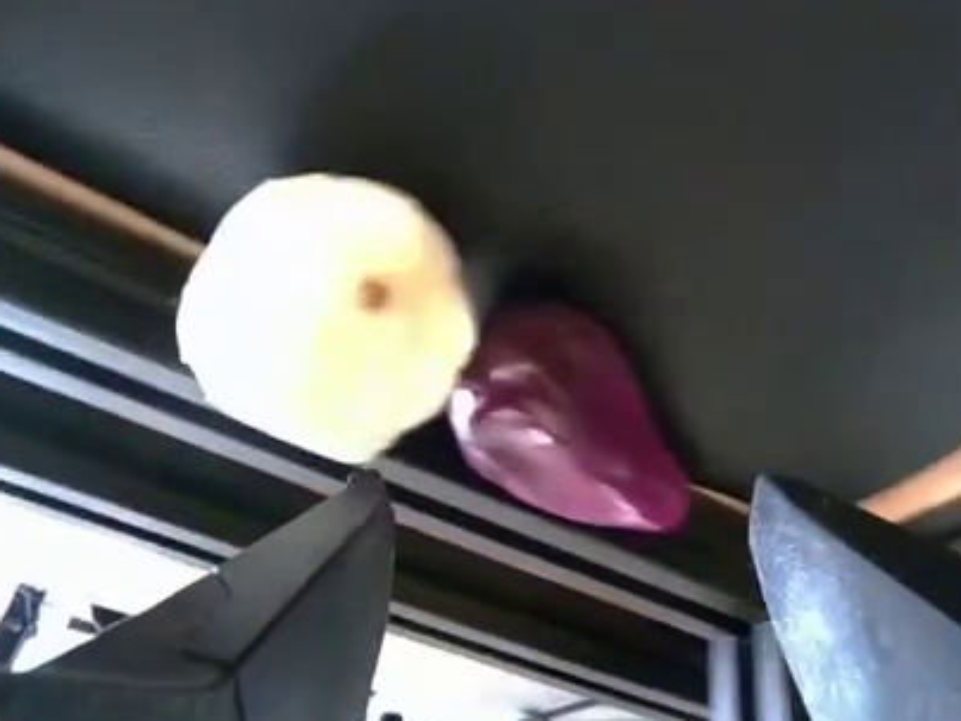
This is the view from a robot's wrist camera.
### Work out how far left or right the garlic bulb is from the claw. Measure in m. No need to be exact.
left: 0.03 m

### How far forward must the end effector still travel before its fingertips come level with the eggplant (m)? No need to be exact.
0.02 m

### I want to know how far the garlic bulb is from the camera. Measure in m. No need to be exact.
0.10 m

